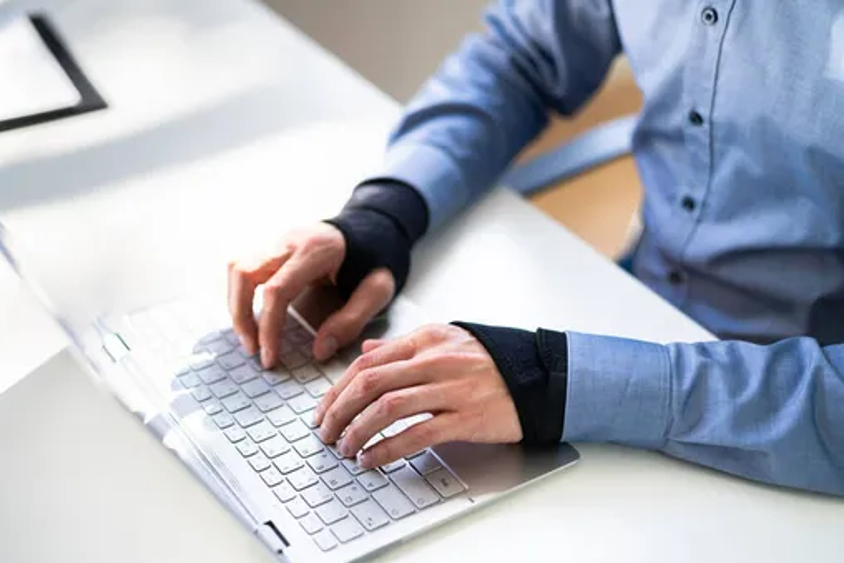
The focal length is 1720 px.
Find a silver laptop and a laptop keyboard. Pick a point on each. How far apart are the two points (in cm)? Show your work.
Silver laptop: at (268, 421), depth ≈ 125.6 cm
Laptop keyboard: at (294, 439), depth ≈ 124.1 cm
Offset in the image plane ≈ 2.3 cm
Depth offset = 125.6 − 124.1 = 1.5 cm
Total distance = √(offset in the image plane² + depth offset²) = √(2.3² + 1.5²) = 2.7 cm
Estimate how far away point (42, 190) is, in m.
1.47
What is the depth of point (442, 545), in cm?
117.8
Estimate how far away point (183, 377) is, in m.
1.29
